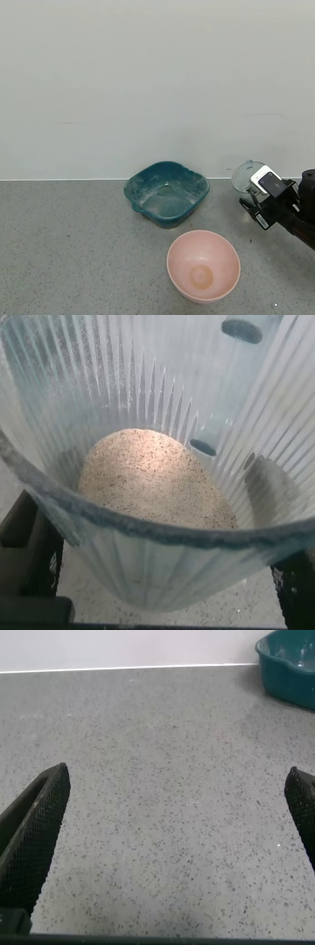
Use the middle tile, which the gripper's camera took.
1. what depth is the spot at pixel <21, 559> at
Somewhere near 71 millimetres.
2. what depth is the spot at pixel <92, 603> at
Somewhere near 213 millimetres.
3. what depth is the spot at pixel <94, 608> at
Somewhere near 212 millimetres.
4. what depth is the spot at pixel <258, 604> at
Somewhere near 320 millimetres.
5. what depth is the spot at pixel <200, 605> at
Somewhere near 272 millimetres.
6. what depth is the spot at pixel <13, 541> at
Somewhere near 76 millimetres.
